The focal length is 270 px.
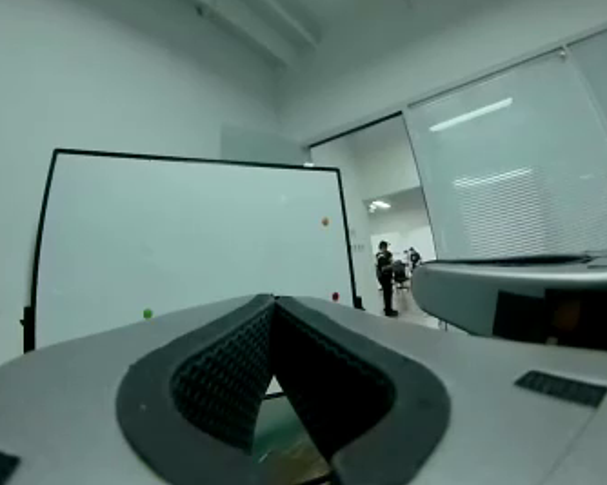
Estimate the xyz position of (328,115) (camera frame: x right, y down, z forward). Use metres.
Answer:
(0.258, -1.201, 2.427)

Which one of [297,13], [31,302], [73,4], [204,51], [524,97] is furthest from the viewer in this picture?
[297,13]

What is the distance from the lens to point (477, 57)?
5.350ft

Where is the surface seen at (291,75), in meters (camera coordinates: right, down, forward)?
(-0.100, -1.828, 2.635)

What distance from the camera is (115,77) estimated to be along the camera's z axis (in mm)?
1248

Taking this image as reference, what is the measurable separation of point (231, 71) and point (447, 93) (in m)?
1.929

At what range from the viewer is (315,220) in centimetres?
119.5

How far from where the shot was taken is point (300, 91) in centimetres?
258.0

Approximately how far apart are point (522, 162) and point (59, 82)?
2898mm

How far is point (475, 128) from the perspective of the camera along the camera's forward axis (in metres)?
1.702

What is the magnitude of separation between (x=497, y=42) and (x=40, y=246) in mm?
2953

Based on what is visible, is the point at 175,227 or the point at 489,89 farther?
the point at 489,89

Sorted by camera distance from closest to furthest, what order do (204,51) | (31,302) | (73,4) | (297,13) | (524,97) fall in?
(31,302) < (73,4) < (524,97) < (204,51) < (297,13)

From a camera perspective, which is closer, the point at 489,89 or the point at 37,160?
the point at 37,160

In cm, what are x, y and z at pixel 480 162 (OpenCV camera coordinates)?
(124.9, -48.7, 171.5)

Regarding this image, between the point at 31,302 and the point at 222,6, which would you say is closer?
the point at 31,302

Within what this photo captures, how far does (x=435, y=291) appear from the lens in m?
0.148

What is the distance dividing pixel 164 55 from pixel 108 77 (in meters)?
0.550

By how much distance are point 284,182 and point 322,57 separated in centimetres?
208.2

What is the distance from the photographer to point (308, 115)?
2546mm

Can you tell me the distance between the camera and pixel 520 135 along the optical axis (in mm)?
1531

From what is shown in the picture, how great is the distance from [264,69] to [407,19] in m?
1.629

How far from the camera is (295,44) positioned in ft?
8.042
